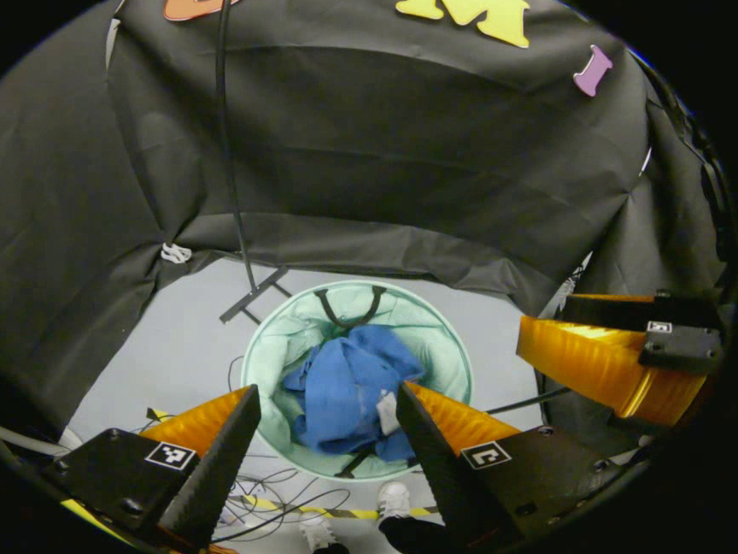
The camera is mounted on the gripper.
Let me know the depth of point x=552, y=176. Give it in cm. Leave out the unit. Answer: 62.7
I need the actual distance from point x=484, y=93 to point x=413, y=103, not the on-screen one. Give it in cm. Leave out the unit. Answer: 18.4
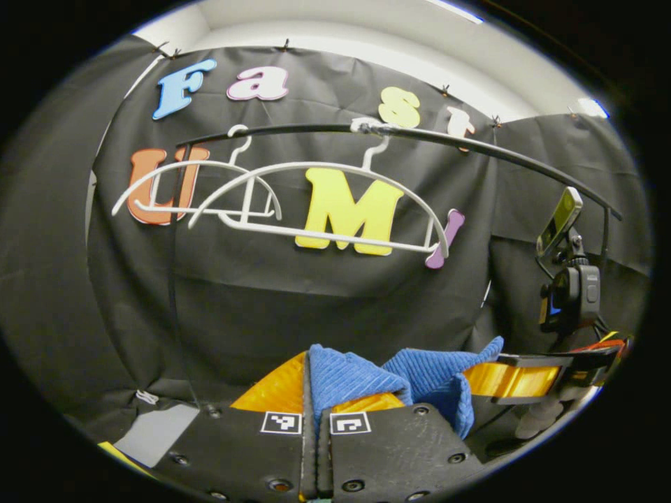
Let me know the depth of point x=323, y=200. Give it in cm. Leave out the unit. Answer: 65.8
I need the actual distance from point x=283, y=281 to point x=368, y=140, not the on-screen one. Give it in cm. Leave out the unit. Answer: 59.9
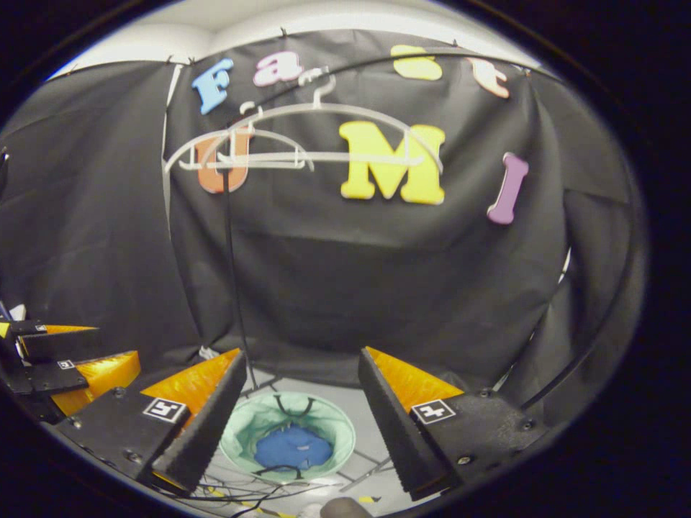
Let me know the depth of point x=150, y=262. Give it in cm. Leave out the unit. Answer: 73.0
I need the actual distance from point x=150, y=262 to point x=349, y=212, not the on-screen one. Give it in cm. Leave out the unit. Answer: 86.7
